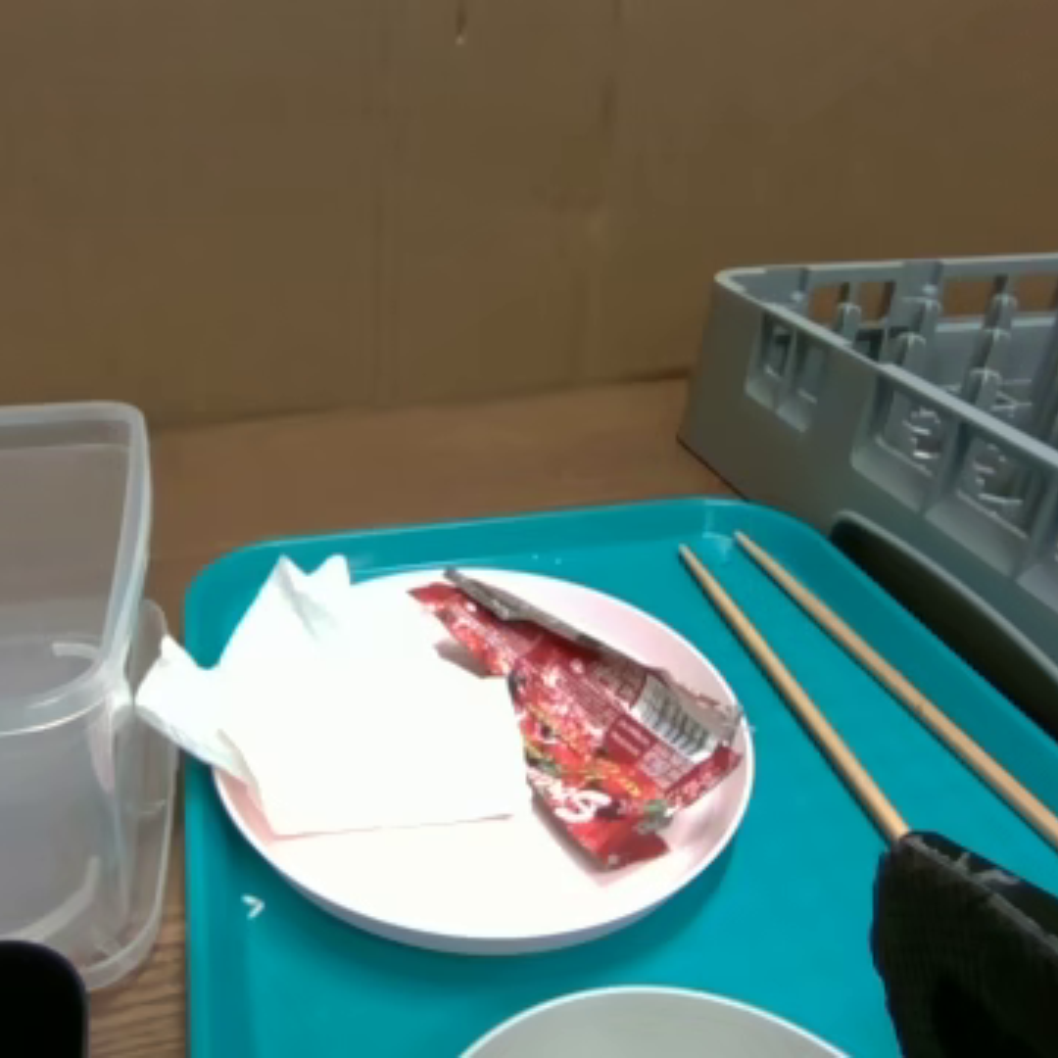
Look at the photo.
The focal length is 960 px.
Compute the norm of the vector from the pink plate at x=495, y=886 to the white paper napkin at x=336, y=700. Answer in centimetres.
Roughly 8.1 centimeters.
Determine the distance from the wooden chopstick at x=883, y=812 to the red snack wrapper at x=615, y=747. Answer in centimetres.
Roughly 9.3 centimeters.
